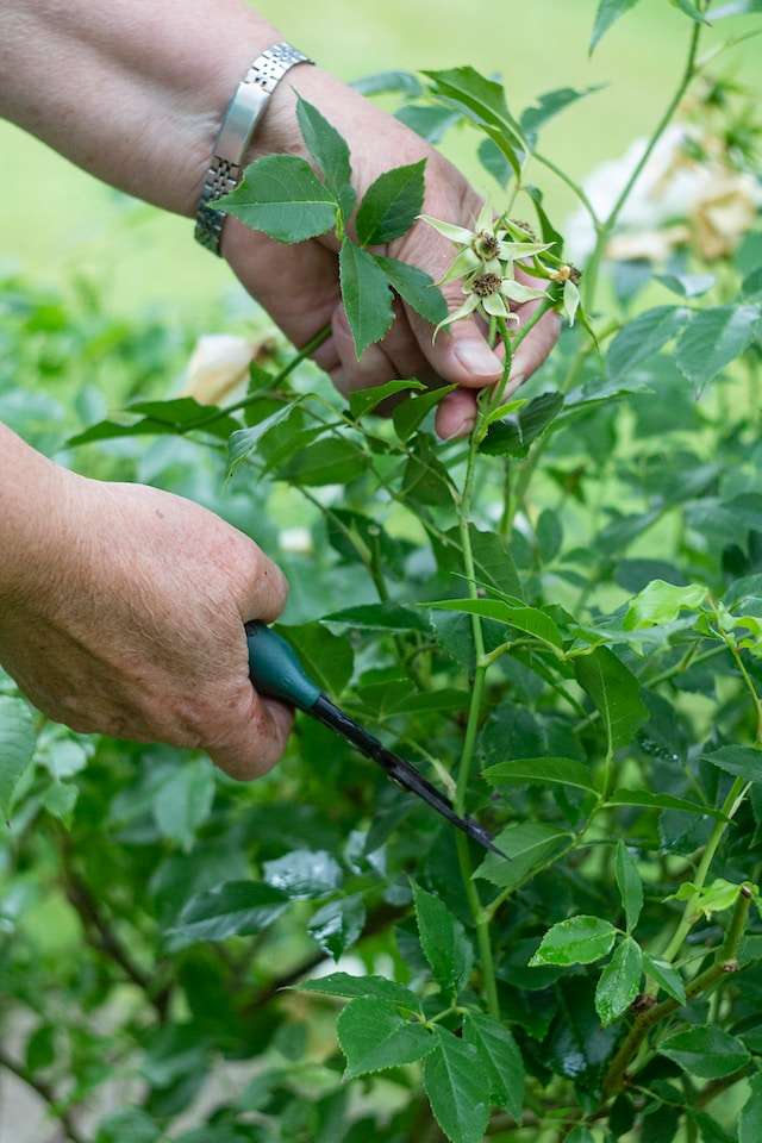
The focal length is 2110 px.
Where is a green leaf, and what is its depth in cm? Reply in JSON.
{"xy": [161, 422], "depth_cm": 65.3}
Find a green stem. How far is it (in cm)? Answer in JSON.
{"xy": [474, 691], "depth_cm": 57.0}
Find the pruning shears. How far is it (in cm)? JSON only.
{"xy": [311, 699], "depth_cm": 60.2}
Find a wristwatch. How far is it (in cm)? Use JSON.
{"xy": [241, 136], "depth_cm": 68.6}
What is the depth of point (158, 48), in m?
0.707
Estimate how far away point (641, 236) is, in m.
0.895
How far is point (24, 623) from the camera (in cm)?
58.5
